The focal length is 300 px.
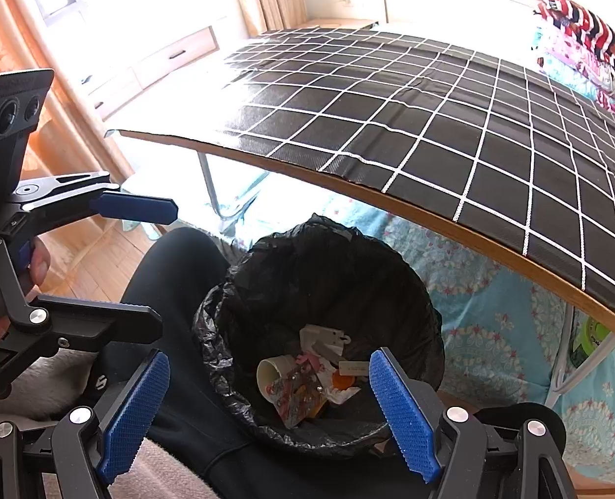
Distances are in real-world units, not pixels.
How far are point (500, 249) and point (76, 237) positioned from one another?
158.4 cm

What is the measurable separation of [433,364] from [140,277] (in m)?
0.373

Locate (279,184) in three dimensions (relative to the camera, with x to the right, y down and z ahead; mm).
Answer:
(-56, -138, 627)

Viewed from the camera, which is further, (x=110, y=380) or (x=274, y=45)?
(x=274, y=45)

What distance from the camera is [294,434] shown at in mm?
251

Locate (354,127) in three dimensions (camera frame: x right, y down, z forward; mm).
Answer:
(40, -101, 234)

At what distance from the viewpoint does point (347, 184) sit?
0.193 meters

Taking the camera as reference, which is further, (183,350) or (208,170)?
(208,170)

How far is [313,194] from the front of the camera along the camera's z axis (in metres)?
0.586

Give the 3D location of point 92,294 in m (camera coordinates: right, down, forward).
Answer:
(-0.952, 0.180, 1.090)

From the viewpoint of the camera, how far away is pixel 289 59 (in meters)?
0.390

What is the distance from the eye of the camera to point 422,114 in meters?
0.239

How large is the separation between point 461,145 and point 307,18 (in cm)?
232.7

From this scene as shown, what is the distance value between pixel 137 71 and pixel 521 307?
1698 millimetres

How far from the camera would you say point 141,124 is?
0.326 meters

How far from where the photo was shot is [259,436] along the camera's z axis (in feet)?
0.776

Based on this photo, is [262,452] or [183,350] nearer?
[262,452]

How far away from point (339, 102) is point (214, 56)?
384 millimetres

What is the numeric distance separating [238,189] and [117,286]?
2.767 ft

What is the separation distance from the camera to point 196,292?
0.382 meters

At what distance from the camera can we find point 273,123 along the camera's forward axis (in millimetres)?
256

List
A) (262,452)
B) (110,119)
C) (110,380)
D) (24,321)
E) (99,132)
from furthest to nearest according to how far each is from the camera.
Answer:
(110,119), (99,132), (110,380), (262,452), (24,321)

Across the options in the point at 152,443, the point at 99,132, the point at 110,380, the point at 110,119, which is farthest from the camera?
the point at 110,119
